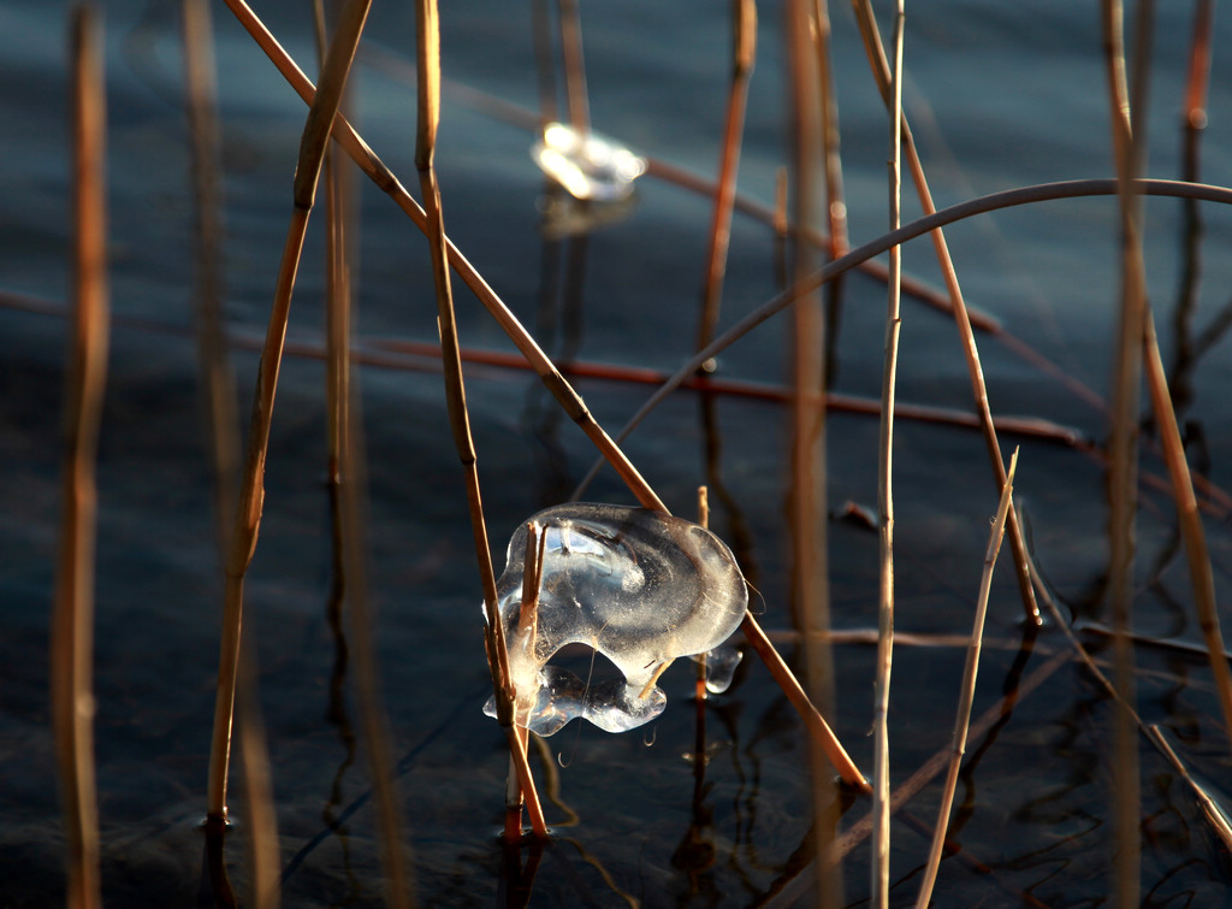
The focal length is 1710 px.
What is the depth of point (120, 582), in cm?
79.6
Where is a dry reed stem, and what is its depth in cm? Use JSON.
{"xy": [82, 467], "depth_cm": 42.5}
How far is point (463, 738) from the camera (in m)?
0.720
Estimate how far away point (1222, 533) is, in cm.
86.8
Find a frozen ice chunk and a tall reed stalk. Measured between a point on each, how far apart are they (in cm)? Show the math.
Frozen ice chunk: pixel (617, 612), depth ≈ 58.7 cm
Tall reed stalk: pixel (967, 690), depth ≈ 56.3 cm
Offset across the image ≈ 11.8 cm
Depth offset = 58.7 - 56.3 = 2.4 cm
Straight-line distance = √(offset across the image² + depth offset²) = √(11.8² + 2.4²) = 12.0 cm
